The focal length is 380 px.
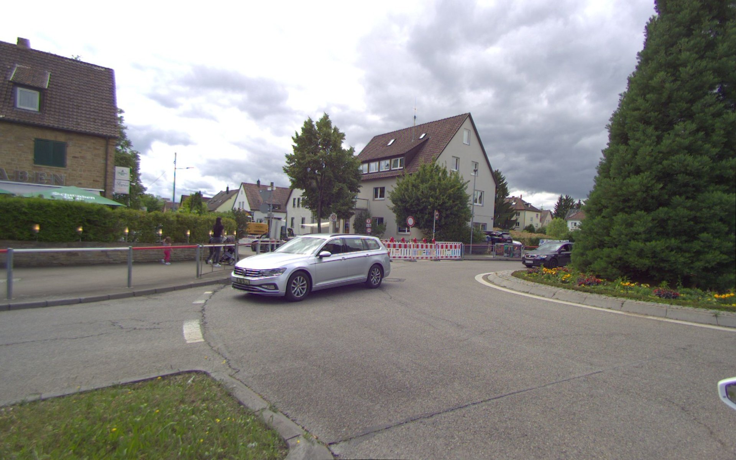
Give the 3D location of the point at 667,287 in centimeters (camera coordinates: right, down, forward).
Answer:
(703, 125, 892)

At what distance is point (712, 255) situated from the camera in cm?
939

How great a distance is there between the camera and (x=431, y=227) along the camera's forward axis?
26266 millimetres

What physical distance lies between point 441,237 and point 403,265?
12398 millimetres

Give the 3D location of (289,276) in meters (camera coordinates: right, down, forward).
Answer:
(-1.78, 0.91, 8.28)

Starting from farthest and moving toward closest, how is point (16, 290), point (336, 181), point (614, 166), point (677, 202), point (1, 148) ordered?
point (336, 181) > point (1, 148) > point (614, 166) > point (677, 202) > point (16, 290)

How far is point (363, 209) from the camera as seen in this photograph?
35.3 m

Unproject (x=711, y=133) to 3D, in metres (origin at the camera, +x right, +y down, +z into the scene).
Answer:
(8.99, -2.52, 9.96)

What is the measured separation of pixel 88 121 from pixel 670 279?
29.5 metres

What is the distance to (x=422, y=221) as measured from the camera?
93.7 feet

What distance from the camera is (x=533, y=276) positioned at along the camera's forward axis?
11.4m

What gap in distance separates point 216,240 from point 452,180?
18969mm

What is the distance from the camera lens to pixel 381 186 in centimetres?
4111

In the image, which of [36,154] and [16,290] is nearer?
[16,290]

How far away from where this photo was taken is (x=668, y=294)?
8.61 meters

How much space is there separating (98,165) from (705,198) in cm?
2873

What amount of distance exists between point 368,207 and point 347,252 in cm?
2972

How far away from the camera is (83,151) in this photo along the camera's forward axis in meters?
22.6

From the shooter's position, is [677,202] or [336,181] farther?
[336,181]

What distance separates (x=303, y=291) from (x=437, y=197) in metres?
20.3

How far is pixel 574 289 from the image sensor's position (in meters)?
9.31

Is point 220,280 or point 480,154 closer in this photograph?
point 220,280

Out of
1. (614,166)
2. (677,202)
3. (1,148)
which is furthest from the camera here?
(1,148)
